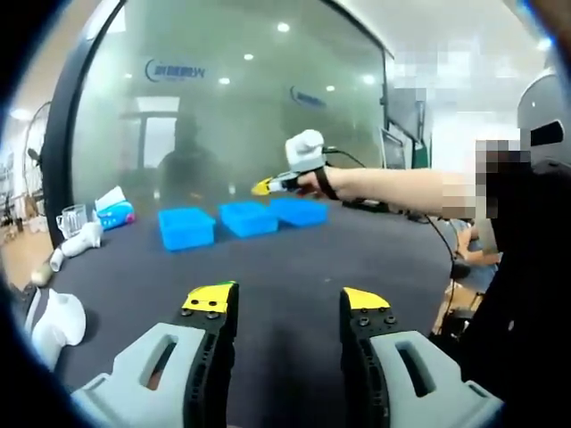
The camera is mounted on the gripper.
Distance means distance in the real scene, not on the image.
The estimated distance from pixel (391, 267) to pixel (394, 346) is 31.3 centimetres.
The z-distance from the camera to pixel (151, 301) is 18.3 centimetres.
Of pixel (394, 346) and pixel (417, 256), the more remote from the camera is pixel (417, 256).
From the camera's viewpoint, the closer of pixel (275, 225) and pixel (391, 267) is pixel (391, 267).
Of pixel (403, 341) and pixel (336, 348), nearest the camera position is pixel (403, 341).
